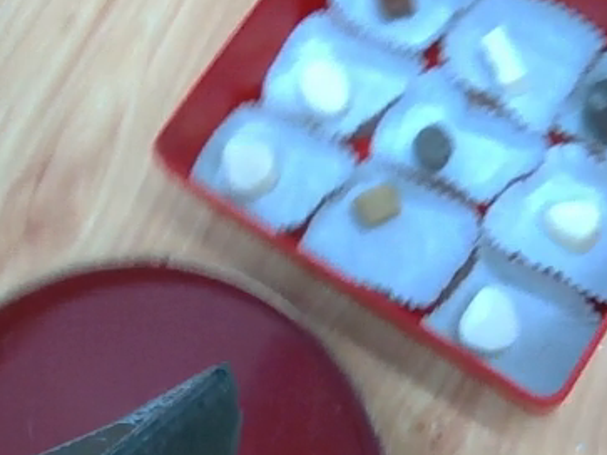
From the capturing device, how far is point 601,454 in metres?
0.343

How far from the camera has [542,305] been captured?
0.357 m

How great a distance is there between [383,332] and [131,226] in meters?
0.171

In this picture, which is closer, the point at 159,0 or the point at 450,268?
the point at 450,268

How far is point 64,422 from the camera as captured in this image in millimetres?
433

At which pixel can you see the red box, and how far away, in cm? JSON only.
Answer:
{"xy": [550, 393], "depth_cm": 33.9}

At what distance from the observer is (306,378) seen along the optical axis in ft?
1.306

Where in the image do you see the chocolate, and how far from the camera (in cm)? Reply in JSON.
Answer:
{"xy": [435, 146], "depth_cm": 40.5}

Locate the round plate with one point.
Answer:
(137,393)

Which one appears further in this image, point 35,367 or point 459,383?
point 35,367

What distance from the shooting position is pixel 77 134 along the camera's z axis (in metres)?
0.498

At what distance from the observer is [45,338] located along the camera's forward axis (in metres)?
0.454

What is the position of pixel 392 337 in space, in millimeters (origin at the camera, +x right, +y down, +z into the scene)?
(49, 60, 396)

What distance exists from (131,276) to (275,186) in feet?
0.324

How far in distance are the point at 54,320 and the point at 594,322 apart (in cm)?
31.1

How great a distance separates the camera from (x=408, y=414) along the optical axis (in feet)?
1.246

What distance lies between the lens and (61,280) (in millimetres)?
443

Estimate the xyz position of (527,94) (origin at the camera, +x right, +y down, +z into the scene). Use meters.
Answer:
(0.124, -0.074, 0.394)

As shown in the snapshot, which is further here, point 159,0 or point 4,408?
point 159,0

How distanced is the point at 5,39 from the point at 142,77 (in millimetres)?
107
